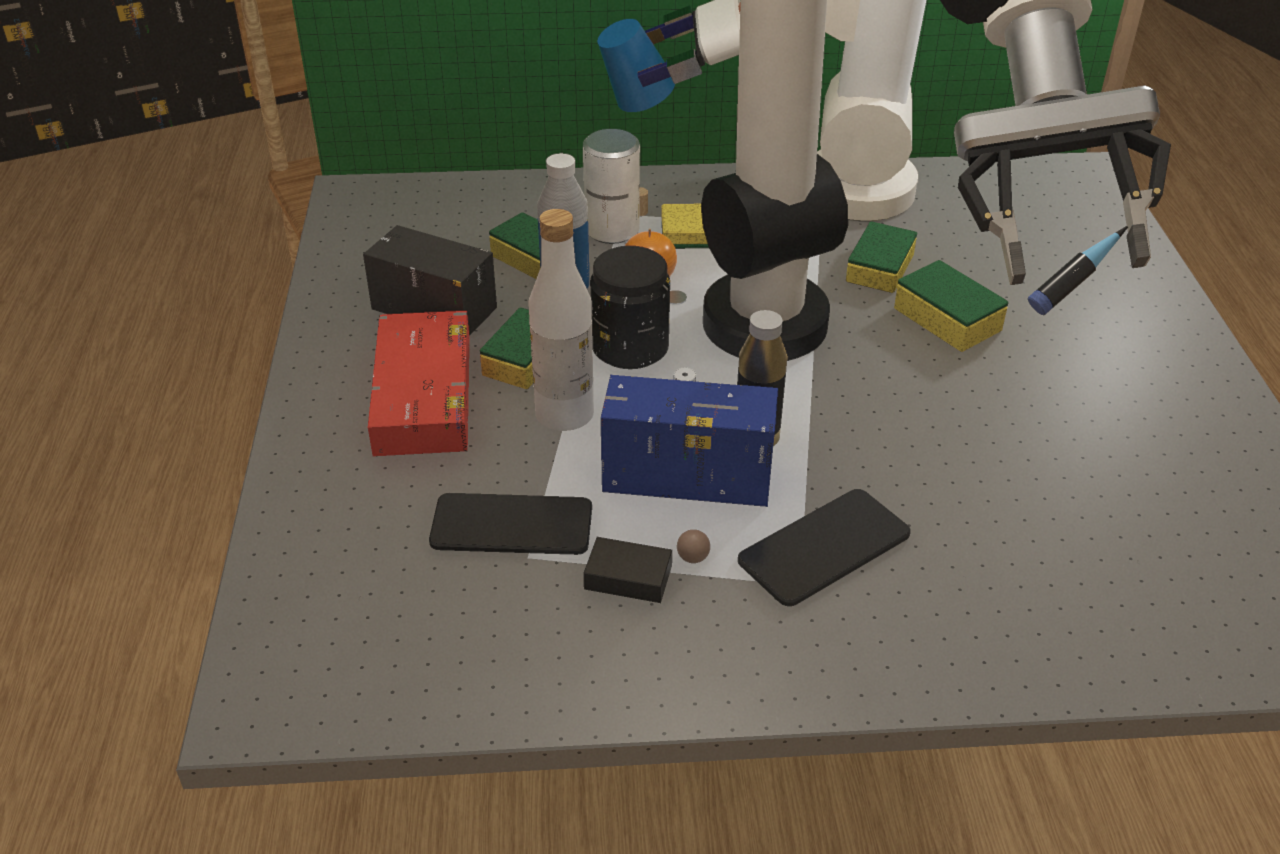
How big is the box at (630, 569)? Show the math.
Physical size ≈ 7.2 cm
Edge pixels: (587, 562), (668, 576)
Size in pixels = √((668 - 587)² + (576 - 562)²) = 82 px
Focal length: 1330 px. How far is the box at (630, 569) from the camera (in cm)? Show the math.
Depth = focal length × physical size / size in pixels = 1330 × 7.2 / 82 = 116.8 cm
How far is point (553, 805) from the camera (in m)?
1.984
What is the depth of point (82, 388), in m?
2.725
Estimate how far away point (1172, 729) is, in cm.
108.5
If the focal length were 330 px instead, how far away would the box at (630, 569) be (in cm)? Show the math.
Depth = focal length × physical size / size in pixels = 330 × 7.2 / 82 = 29.0 cm
